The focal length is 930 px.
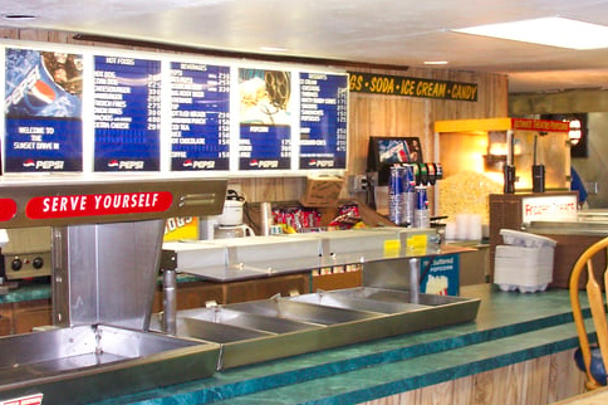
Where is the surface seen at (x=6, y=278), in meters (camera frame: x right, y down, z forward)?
(-1.71, 0.44, 5.39)

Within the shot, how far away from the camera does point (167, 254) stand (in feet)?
12.8

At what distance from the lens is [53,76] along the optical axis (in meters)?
5.89

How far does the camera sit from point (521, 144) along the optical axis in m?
8.75

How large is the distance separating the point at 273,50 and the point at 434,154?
2310mm

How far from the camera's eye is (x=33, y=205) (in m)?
2.82

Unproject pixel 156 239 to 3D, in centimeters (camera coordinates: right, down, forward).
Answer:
(-57, 14, 363)

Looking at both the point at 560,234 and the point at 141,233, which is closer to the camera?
the point at 141,233

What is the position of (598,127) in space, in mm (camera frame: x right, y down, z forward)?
(4168, -1057, 13134)

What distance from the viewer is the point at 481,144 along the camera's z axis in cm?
887

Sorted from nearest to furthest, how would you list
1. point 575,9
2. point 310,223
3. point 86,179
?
point 86,179
point 575,9
point 310,223

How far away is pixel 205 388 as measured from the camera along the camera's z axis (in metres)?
3.23

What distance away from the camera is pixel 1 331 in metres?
5.35

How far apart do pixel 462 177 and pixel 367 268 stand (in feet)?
13.2

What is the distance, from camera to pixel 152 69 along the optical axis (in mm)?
6415

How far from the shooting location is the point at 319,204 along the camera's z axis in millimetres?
7519

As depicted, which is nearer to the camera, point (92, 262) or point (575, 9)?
point (92, 262)

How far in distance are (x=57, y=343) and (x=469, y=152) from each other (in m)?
6.01

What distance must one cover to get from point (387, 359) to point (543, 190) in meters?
4.55

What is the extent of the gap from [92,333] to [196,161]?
3.27 meters

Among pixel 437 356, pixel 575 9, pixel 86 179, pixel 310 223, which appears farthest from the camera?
pixel 310 223

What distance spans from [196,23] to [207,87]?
1.24 meters

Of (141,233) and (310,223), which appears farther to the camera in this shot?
(310,223)
